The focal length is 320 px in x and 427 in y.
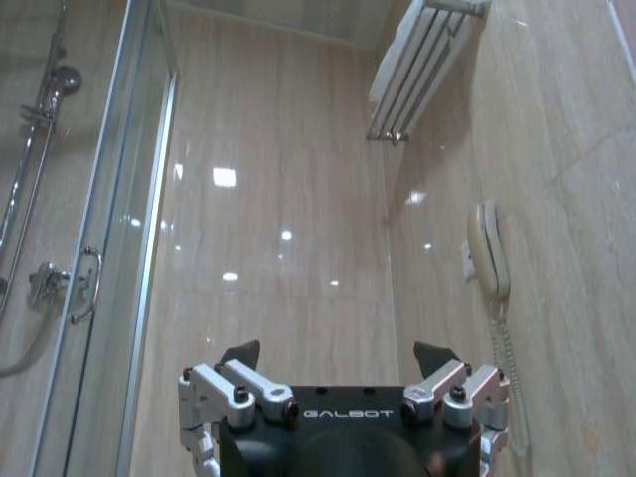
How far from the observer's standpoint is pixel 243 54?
1.765 m

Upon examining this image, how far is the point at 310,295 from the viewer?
58.88 inches

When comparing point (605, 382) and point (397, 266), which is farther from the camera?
point (397, 266)

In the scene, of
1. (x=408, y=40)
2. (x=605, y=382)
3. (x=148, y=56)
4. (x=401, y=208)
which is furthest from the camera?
(x=401, y=208)

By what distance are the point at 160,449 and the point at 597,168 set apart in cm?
145.2

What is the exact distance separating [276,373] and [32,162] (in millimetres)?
1215

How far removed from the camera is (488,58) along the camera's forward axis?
1.001m

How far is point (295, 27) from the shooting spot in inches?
73.49

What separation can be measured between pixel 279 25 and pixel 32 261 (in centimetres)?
146.3

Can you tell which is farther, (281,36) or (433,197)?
(281,36)

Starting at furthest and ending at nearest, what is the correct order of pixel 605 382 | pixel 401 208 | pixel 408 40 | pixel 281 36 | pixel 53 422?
pixel 281 36 → pixel 401 208 → pixel 408 40 → pixel 53 422 → pixel 605 382

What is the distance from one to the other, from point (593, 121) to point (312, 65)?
4.786ft

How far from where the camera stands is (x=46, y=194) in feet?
4.369

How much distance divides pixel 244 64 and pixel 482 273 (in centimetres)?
144.8

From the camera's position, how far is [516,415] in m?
0.804

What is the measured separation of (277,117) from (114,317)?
41.21 inches

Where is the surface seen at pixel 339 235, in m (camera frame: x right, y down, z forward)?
(0.096, -0.038, 1.608)

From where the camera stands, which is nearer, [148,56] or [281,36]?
[148,56]

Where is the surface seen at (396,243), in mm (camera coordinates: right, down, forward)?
(372, -4, 1579)

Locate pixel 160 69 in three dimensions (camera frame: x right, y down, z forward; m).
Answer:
(-0.727, -0.603, 1.464)

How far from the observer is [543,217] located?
78.1 centimetres

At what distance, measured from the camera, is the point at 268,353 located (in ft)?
4.527

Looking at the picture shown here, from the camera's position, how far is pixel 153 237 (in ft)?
4.425
